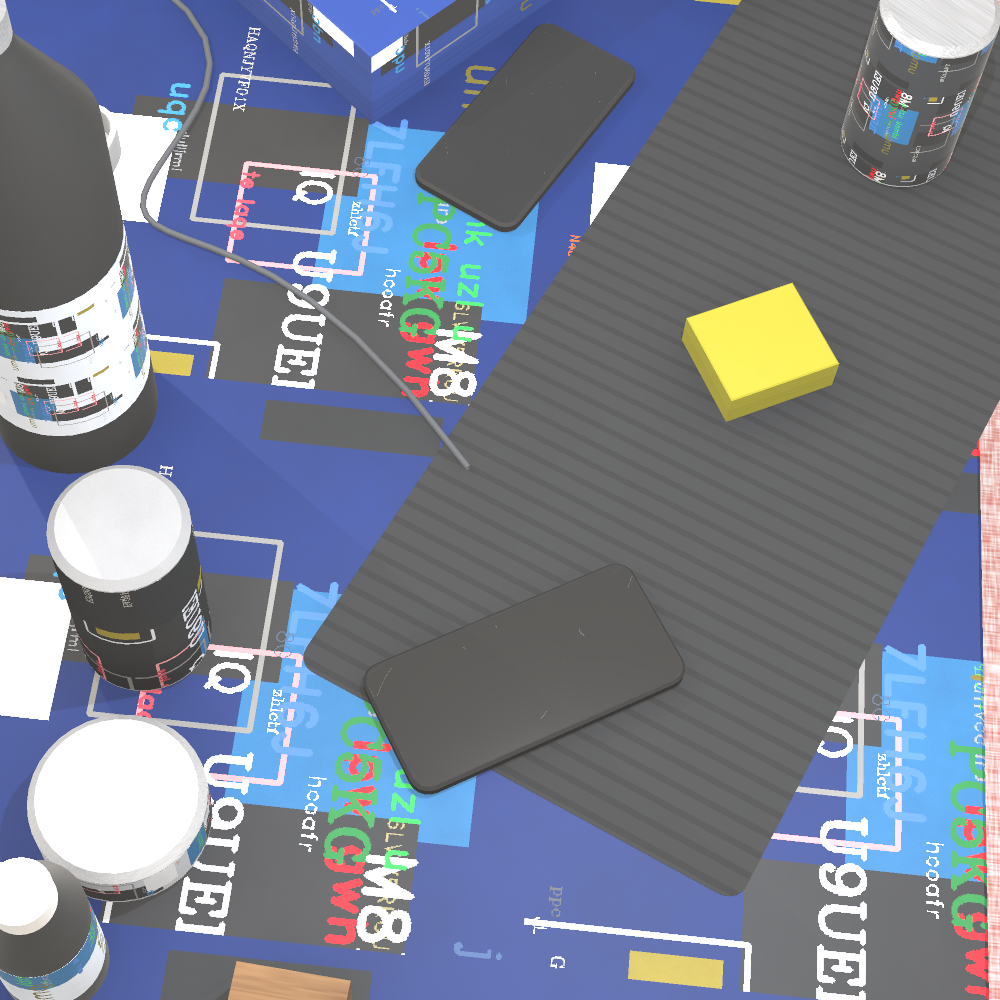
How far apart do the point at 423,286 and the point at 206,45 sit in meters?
0.214

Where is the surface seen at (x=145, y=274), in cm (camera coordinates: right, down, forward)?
(-19.9, -12.7, 115.2)

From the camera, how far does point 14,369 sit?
100.1cm

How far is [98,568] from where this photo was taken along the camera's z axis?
929 millimetres

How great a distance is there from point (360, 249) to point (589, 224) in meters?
0.133

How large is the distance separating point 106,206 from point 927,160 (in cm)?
49.3

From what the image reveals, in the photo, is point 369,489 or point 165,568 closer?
point 165,568

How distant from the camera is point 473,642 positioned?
104.4 cm

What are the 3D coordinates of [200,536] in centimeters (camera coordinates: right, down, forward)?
(-15.7, 1.9, 107.5)

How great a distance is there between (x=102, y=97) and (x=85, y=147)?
32.9 centimetres

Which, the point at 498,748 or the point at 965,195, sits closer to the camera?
the point at 498,748

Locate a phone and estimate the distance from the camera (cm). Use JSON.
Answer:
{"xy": [522, 678], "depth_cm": 103.5}

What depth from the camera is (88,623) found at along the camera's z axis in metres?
0.969

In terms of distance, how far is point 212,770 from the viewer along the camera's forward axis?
3.327 ft

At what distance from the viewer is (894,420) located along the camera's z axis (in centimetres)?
112.6

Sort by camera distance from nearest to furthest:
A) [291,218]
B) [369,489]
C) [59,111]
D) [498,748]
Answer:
[59,111]
[498,748]
[369,489]
[291,218]

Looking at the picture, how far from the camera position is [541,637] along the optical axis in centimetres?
104.6

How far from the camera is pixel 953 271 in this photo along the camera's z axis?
3.856ft
